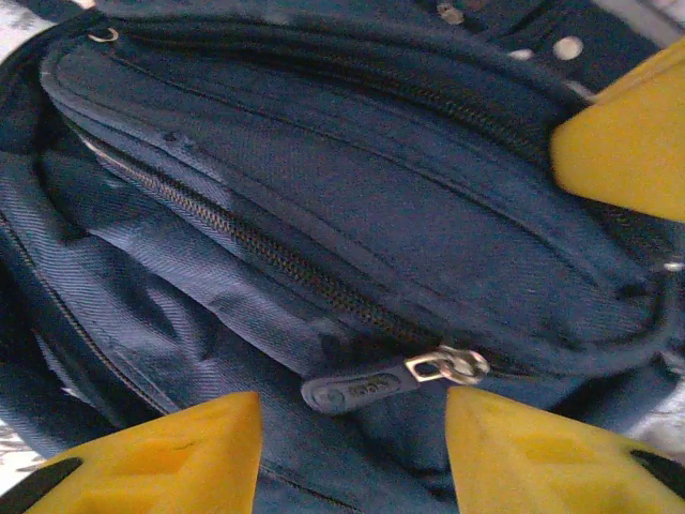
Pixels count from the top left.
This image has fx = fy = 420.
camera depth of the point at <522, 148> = 10.0 centimetres
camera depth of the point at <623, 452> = 6.3 centimetres
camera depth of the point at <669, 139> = 7.5 centimetres
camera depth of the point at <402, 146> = 10.4 centimetres
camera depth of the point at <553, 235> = 9.9 centimetres
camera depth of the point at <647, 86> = 7.5 centimetres
